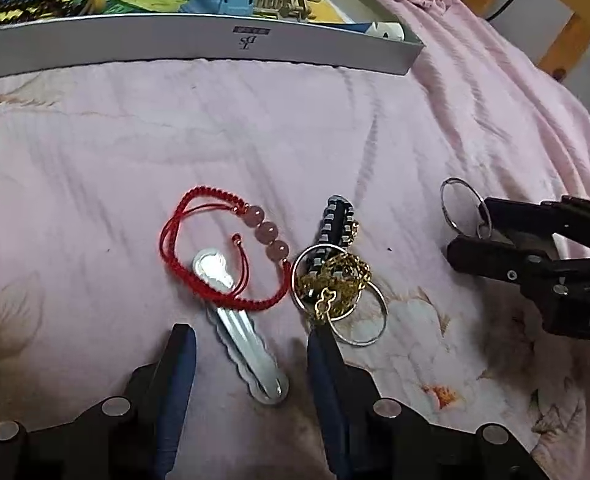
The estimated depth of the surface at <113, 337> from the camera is 0.100 metres.
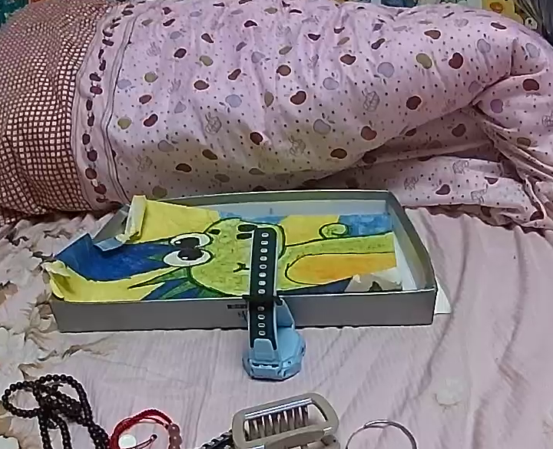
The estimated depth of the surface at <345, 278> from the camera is 0.454 metres.
